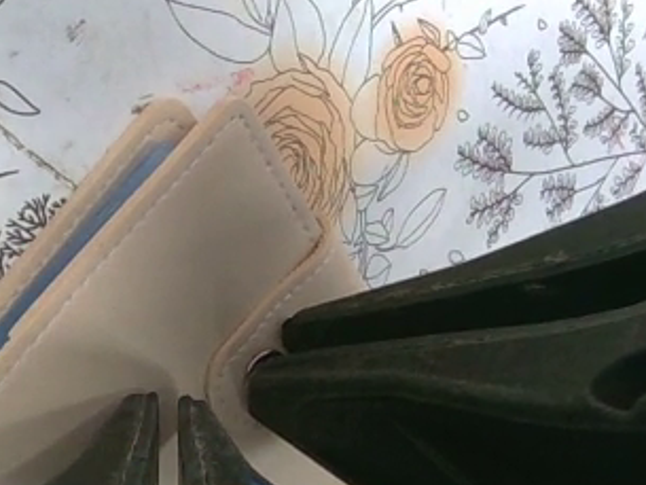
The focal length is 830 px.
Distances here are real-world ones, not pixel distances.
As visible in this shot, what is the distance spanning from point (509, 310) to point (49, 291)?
0.071 metres

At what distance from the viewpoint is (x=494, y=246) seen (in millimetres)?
241

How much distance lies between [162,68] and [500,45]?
0.344ft

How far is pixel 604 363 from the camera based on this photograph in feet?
0.322

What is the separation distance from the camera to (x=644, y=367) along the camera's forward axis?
0.312 feet

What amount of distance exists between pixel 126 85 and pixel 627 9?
0.175 meters

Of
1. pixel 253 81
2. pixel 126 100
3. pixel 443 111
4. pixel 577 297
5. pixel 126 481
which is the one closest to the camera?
pixel 126 481

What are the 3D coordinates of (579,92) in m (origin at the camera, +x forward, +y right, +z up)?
(0.255, 0.071, 0.042)

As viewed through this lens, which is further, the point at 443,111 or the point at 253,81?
the point at 443,111

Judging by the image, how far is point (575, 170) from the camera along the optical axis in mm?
263

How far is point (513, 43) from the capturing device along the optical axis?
8.92 inches

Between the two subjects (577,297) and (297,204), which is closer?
(577,297)

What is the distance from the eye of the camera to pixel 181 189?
0.140 meters

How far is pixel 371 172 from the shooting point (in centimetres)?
19.7

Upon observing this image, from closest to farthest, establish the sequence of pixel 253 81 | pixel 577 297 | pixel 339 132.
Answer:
1. pixel 577 297
2. pixel 253 81
3. pixel 339 132

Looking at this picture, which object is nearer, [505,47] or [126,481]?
[126,481]

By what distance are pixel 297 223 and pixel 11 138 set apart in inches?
2.22

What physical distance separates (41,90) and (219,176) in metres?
0.033

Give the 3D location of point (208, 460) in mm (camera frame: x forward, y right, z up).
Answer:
(109, -15, -29)

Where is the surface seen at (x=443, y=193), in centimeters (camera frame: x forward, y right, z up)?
(21.9, 2.9, 1.2)

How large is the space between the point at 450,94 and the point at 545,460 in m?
0.118

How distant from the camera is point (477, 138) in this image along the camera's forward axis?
0.224 meters

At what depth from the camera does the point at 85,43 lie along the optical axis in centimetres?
13.7
